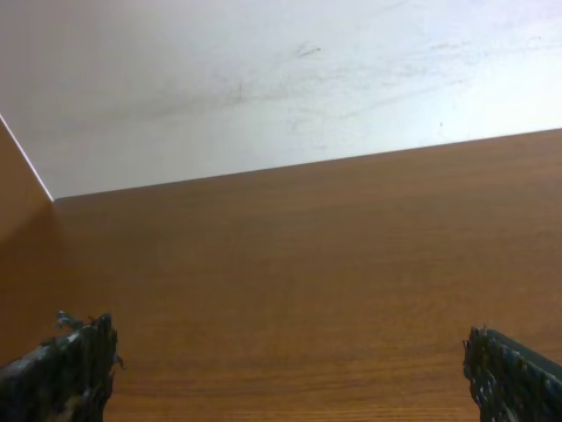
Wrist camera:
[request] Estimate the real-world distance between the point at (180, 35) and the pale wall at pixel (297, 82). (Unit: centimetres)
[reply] Around 18.3 centimetres.
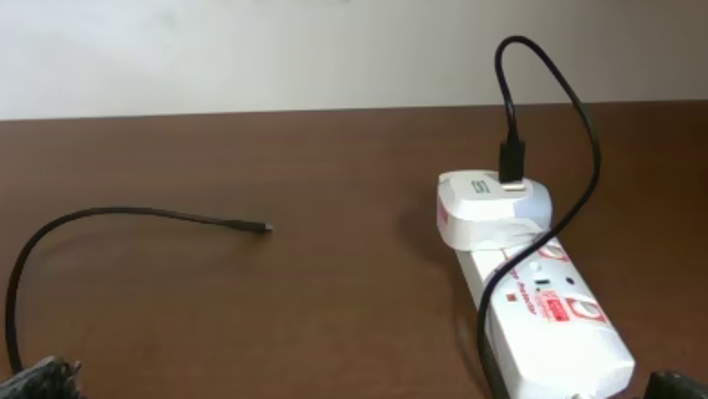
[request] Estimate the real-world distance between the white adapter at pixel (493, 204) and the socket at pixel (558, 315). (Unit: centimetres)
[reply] Around 7.8 centimetres.
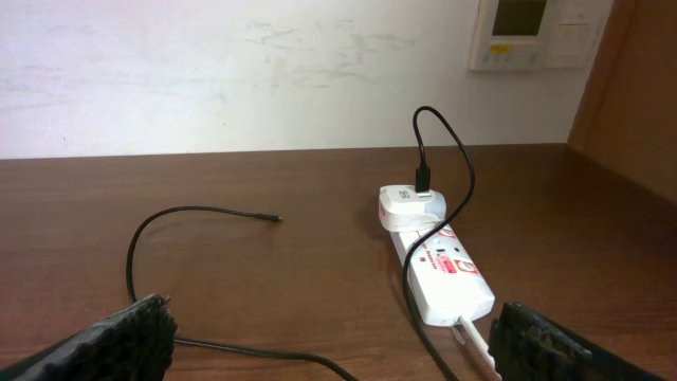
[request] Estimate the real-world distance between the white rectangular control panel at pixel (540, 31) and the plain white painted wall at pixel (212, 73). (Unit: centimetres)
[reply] Around 53.6 centimetres.
